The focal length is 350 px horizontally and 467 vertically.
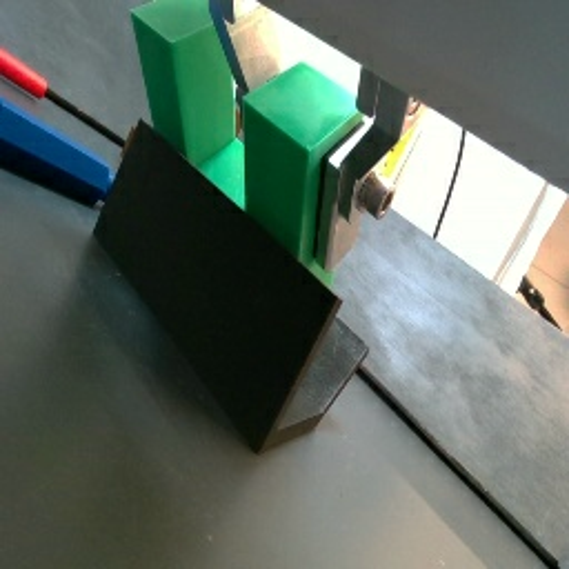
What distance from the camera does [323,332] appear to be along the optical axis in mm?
116

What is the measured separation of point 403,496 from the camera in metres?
0.176

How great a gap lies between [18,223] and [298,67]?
0.114 m

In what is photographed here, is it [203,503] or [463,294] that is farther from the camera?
[463,294]

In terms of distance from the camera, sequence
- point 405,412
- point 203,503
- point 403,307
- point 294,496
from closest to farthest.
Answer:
point 203,503 < point 294,496 < point 405,412 < point 403,307

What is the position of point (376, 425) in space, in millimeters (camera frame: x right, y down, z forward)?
(70, 74, 246)

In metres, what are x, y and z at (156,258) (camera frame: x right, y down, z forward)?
(-0.052, -0.009, 0.151)

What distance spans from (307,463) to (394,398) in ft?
0.689

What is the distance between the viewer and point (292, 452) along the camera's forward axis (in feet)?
0.446

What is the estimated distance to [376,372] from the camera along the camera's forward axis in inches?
13.18

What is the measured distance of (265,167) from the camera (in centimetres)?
11.9

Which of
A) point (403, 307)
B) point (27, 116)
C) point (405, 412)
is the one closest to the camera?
point (27, 116)

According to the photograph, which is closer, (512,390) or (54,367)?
(54,367)

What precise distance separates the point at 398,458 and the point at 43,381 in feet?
0.661

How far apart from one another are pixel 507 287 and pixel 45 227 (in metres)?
0.502

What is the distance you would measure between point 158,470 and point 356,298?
12.59 inches

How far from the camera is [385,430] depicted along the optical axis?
25.4cm

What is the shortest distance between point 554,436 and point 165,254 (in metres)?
0.356

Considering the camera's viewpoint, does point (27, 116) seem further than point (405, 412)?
No

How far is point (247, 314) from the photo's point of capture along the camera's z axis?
5.02 inches

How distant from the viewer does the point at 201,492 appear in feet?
0.290

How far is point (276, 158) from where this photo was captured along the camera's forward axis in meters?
0.114

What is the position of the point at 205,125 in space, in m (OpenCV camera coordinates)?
(-0.033, -0.055, 0.159)
